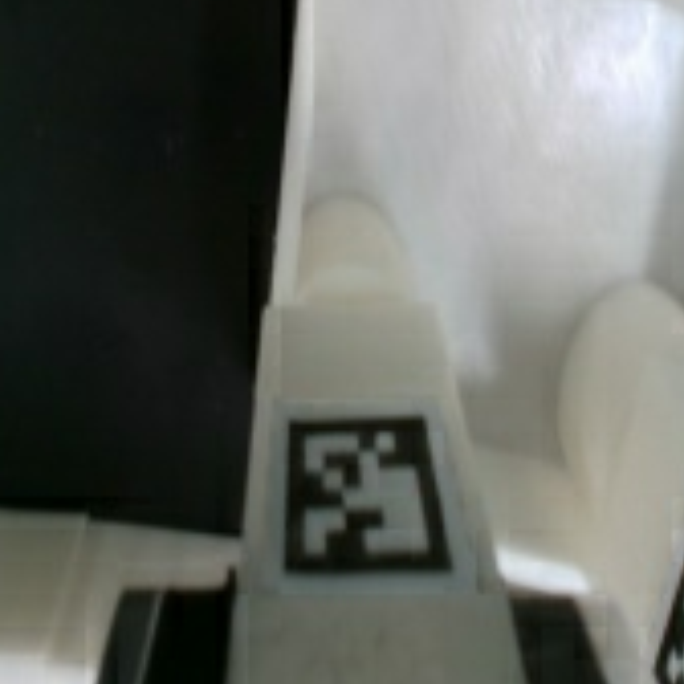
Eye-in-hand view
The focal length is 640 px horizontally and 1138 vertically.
Q1. How far into the scene is pixel (230, 136), counting from the camera?
A1. approximately 13.9 cm

Q2. Report the depth value at pixel (71, 376).
A2. approximately 15.0 cm

Q3. What's the range from the camera to pixel (665, 258)?
A3. approximately 15.1 cm

Q4. Depth of pixel (331, 156) from the viewer?
A4. approximately 14.1 cm

Q5. What distance separates pixel (372, 34) from the camera?
A5. approximately 13.5 cm

Q6. Can you tell how far pixel (474, 205) is from the camera?
A6. approximately 14.5 cm

Q7. Find the distance between pixel (474, 205) and pixel (539, 543).
A7. approximately 4.3 cm

Q8. How far does pixel (539, 543) lie from the point of view of this shot?
A8. approximately 14.0 cm

